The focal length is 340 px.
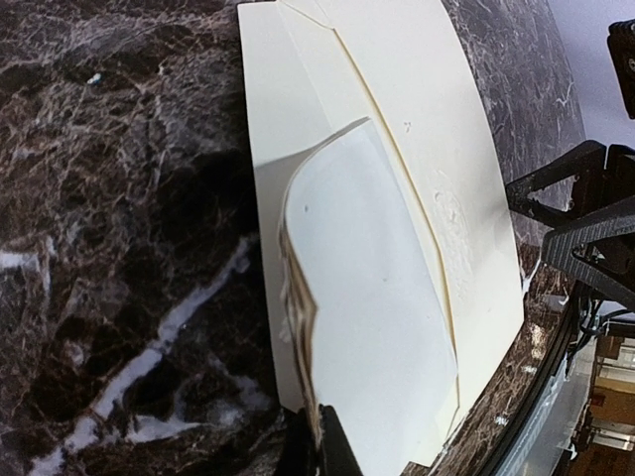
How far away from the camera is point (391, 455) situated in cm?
12.6

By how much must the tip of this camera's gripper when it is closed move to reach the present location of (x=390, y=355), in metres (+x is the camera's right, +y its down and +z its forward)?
(0.027, -0.012, 0.025)

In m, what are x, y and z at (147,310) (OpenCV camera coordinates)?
(-0.039, 0.017, 0.074)

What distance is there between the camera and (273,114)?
0.092m

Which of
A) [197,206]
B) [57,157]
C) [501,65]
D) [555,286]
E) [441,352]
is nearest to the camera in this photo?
[57,157]

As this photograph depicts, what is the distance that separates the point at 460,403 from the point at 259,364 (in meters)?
0.133

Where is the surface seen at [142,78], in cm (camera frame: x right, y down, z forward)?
(-4.1, -4.0, 7.1)

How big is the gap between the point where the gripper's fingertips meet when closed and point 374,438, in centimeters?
4.1

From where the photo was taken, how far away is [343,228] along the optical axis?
0.103m

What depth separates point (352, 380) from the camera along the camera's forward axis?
10.7 cm

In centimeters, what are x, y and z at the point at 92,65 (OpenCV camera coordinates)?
(-5.2, -4.2, 6.3)

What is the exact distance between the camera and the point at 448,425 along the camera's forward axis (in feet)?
0.516

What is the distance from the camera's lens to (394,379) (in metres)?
0.120

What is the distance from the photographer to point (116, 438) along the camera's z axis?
6.8 centimetres

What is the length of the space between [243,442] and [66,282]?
0.068 m

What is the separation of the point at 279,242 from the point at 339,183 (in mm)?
26

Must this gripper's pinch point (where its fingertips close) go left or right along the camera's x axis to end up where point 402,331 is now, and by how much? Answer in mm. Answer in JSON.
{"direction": "right", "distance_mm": 32}

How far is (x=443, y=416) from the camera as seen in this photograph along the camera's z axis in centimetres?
15.1

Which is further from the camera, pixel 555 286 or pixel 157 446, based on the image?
pixel 555 286

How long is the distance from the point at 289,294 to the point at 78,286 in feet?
0.182

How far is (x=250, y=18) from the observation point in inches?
3.39

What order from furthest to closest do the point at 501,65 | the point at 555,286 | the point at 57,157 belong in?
the point at 555,286 → the point at 501,65 → the point at 57,157

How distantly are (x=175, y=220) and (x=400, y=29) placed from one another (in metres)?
0.122

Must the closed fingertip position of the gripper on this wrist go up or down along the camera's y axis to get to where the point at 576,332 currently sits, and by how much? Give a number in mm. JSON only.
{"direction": "down", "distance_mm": 71}

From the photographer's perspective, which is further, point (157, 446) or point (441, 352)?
point (441, 352)

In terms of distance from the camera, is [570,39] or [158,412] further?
[570,39]

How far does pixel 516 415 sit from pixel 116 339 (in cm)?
31.2
